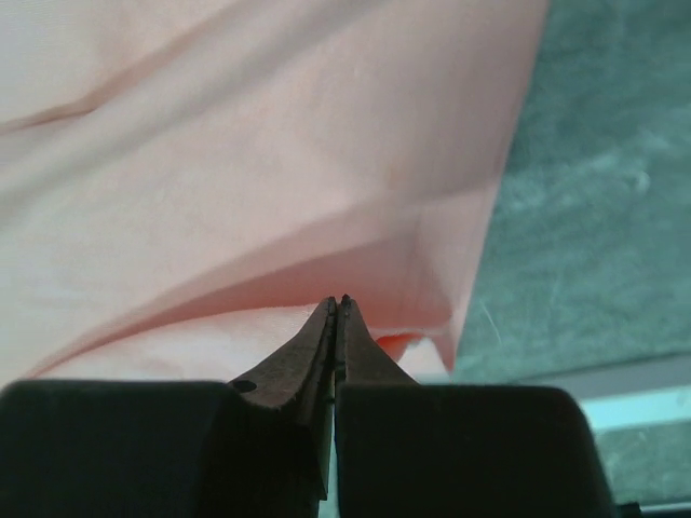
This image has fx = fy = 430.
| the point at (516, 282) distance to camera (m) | 0.20 |
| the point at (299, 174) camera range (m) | 0.17 |
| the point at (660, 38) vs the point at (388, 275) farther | point at (388, 275) |
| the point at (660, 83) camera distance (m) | 0.15 |
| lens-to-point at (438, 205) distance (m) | 0.18 |
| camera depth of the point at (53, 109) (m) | 0.16 |
